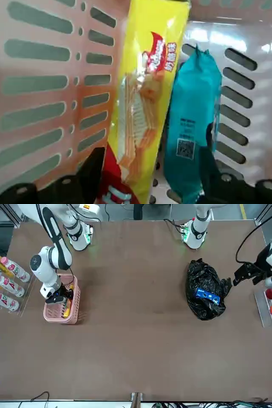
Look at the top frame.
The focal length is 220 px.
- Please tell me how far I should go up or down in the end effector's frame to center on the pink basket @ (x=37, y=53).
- Up by 7.1cm
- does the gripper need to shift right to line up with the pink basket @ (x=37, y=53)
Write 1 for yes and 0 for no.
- 0
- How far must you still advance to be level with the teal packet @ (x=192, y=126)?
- Around 0.7cm
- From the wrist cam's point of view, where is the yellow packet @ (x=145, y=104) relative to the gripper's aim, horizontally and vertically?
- Left by 0.2cm; up by 4.4cm
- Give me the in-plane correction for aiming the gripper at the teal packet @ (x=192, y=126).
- Right by 2.9cm; up by 1.7cm
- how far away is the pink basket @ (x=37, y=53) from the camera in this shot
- Around 10.4cm
